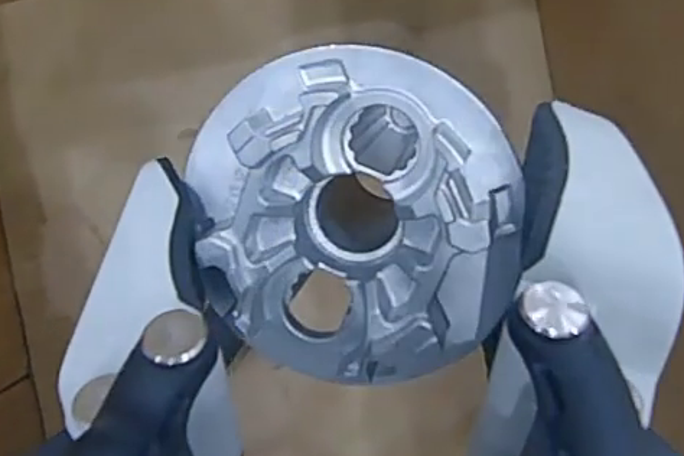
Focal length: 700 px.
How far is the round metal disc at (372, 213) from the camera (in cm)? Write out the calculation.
Actual size ~ 4.9 cm
Edges: (207, 213), (521, 213)
Size in the image = 521 - 207 = 314 px
Distance from the camera = focal length * actual size / size in the image = 700 * 4.9 / 314 = 10.9 cm
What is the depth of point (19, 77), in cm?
26.6
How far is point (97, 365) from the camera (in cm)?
9.1
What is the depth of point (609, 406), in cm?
7.7
